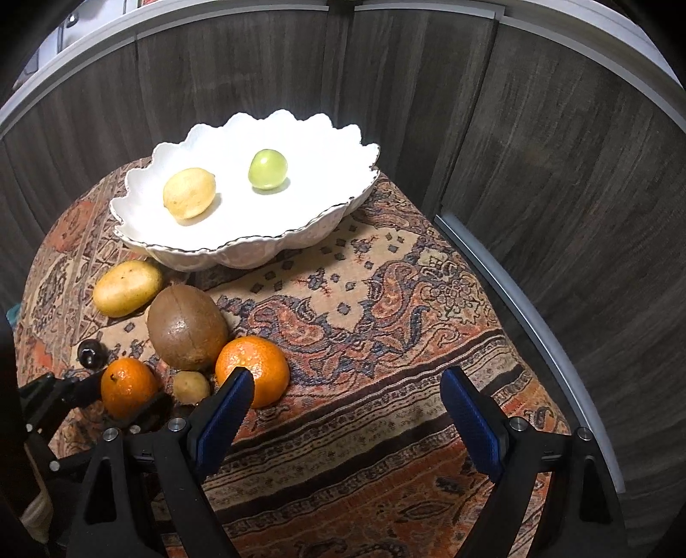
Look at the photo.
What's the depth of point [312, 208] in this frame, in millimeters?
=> 263 mm
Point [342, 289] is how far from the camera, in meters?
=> 0.217 m
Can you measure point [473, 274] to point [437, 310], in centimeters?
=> 6.6 cm
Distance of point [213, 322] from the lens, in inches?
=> 5.9 in
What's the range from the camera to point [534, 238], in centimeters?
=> 25.8 cm
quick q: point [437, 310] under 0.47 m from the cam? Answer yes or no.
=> yes
